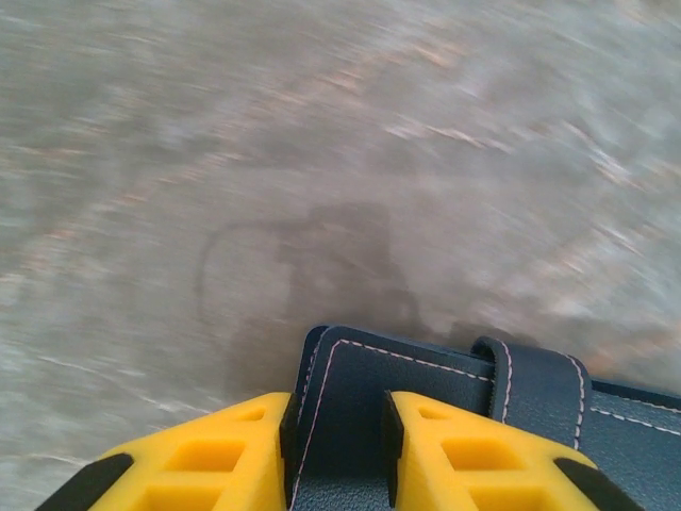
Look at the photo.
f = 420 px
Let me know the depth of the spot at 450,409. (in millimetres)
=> 80
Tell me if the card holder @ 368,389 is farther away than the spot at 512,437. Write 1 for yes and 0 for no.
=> 1
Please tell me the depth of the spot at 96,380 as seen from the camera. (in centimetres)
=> 10.8
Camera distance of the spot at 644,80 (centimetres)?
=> 10.5
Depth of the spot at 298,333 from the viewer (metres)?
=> 0.107
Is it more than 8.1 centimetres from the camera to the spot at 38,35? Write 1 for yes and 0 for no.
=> 1
